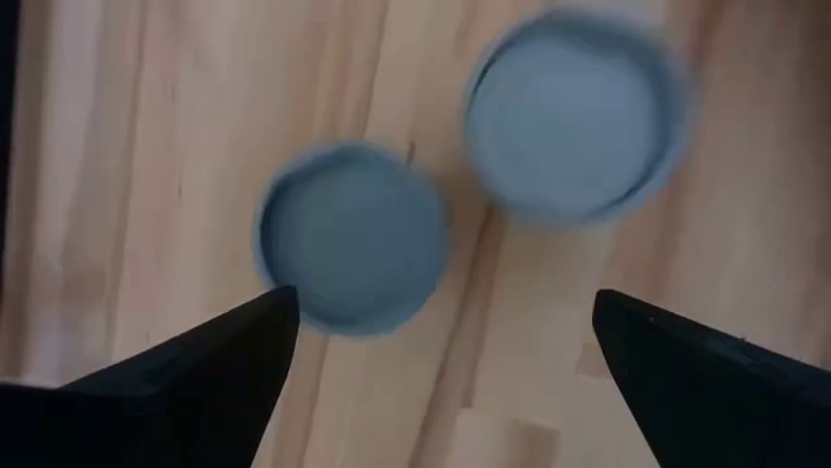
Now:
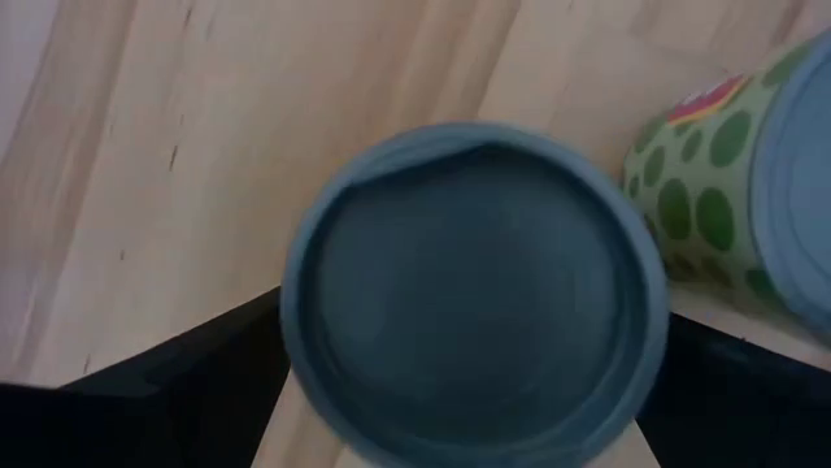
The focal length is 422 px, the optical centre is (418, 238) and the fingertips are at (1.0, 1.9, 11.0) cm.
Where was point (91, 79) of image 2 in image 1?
[119, 147]
